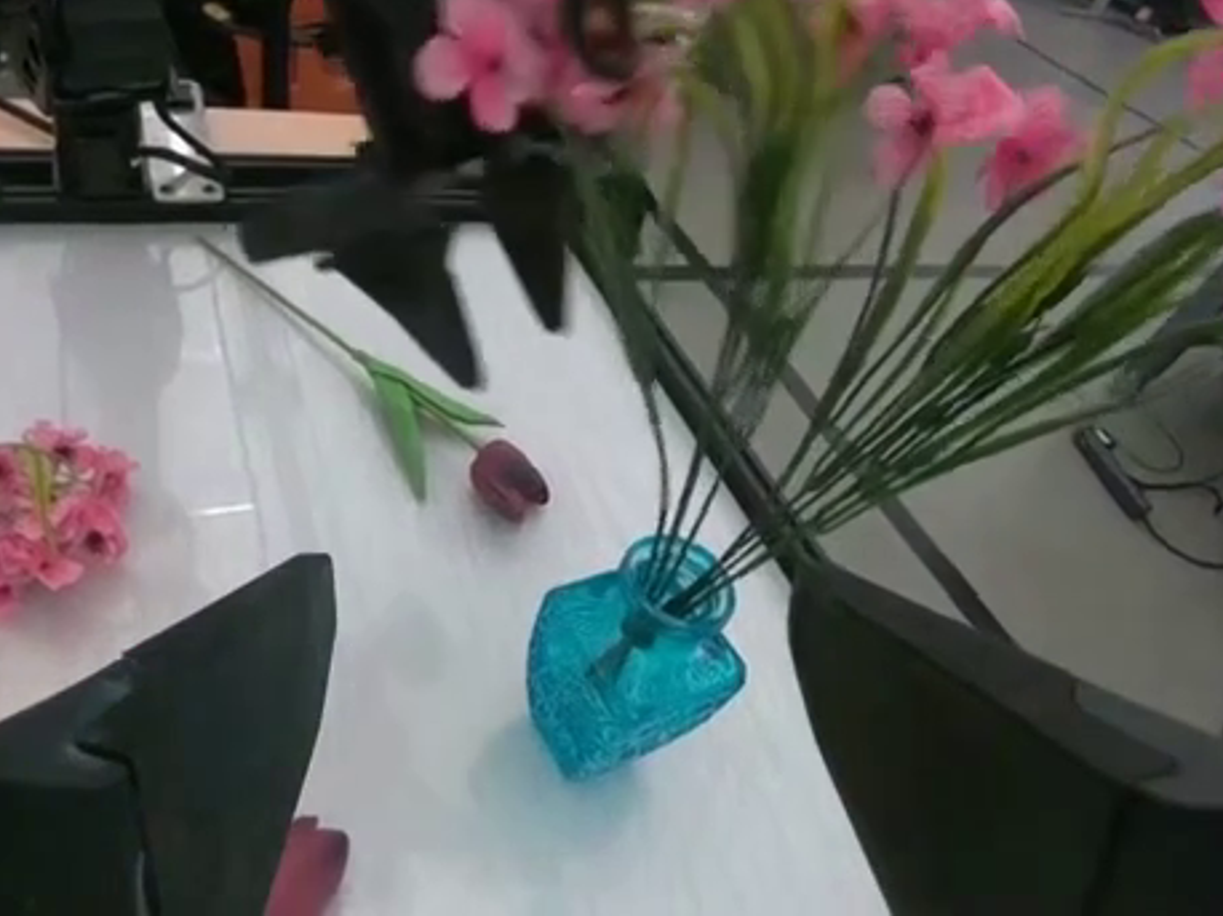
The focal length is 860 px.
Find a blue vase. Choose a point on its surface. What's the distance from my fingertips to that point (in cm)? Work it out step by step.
Where the fingertips would meet: pixel (571, 585), depth ≈ 10.9 cm
Blue vase: pixel (634, 671), depth ≈ 34.5 cm
Forward = object depth − fingertip depth = 34.5 − 10.9 = 23.6 cm
Right of the fingertips ≈ 4.8 cm
Down from the fingertips ≈ 7.5 cm
Distance = √(forward² + right² + down²) = √(23.6² + 4.8² + 7.5²) = 25.2 cm
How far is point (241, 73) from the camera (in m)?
2.032
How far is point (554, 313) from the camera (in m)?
0.387
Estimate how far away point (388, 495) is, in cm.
49.6
